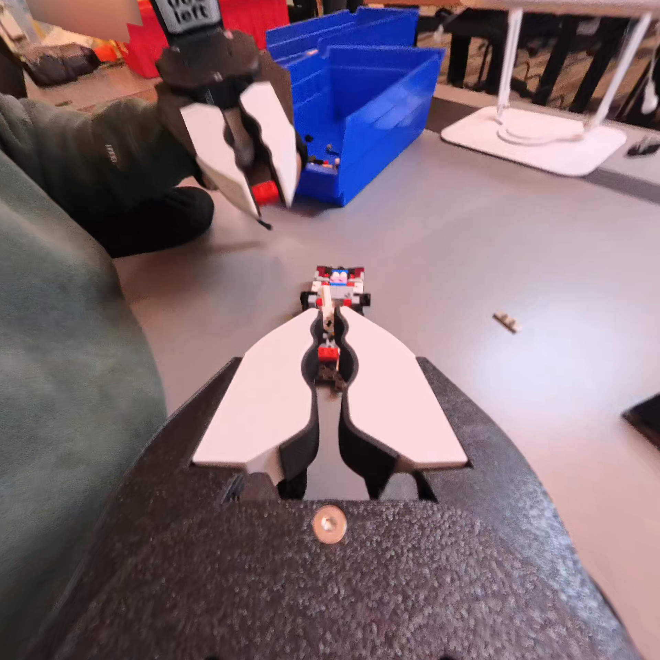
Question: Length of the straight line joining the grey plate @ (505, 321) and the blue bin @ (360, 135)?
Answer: 258 mm

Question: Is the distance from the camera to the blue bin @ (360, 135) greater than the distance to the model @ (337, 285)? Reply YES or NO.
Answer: YES

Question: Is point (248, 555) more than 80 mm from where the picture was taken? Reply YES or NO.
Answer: NO

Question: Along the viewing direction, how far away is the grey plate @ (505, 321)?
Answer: 243 mm

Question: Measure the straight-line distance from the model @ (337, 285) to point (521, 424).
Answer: 179 mm

